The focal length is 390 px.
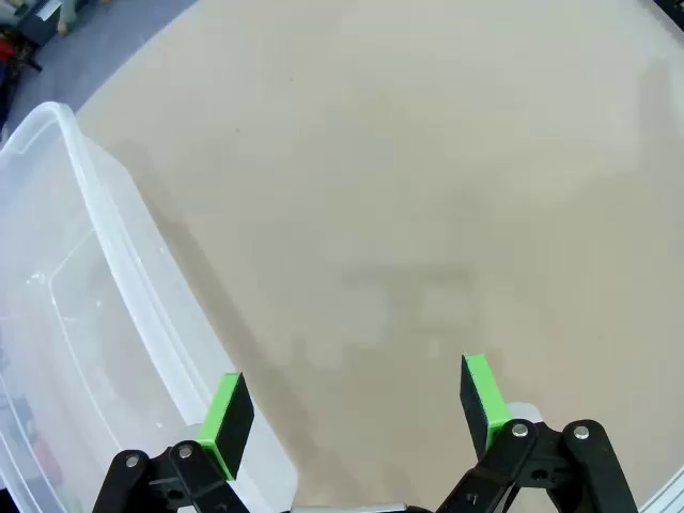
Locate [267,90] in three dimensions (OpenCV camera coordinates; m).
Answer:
(-0.058, -0.134, 0.278)

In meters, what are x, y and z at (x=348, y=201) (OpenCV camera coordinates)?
(0.004, -0.041, 0.257)

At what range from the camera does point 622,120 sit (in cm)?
23.0

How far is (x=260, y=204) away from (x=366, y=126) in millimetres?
93

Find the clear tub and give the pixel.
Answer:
(133, 251)

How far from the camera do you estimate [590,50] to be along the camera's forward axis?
0.239 meters

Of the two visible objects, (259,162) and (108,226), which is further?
(259,162)

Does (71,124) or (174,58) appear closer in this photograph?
(71,124)

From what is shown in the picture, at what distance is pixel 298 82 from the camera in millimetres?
274

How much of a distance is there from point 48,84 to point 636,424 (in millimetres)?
2345

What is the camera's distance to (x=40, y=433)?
0.284m

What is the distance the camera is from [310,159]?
0.264 m

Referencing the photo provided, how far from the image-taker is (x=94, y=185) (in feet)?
0.598

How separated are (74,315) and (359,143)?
0.931 ft

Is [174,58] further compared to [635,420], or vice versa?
[174,58]

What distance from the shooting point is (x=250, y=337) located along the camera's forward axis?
25.8 centimetres

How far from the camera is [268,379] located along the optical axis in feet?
0.829

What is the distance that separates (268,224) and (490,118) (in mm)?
174
